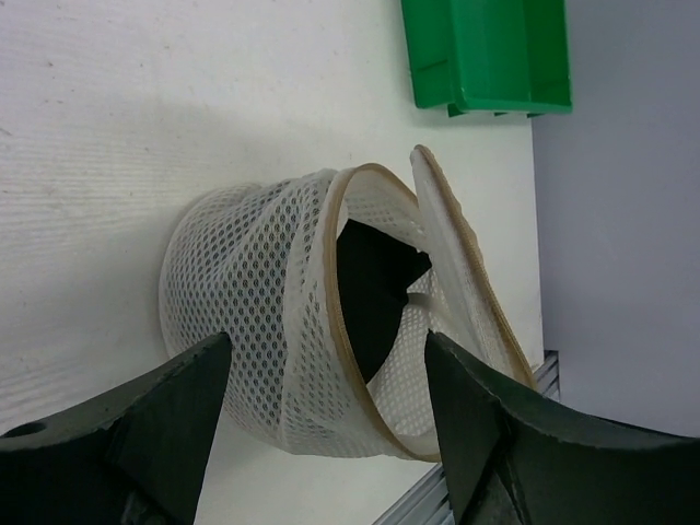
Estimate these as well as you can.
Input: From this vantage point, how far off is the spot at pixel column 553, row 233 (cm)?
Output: 74.2
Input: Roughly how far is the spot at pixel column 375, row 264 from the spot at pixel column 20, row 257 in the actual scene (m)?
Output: 0.178
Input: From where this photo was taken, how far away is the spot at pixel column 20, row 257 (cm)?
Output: 19.7
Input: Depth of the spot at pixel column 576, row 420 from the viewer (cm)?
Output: 7.5
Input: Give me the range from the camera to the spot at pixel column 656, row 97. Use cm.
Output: 62.6
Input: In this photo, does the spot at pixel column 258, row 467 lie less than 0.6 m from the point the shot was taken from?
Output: yes
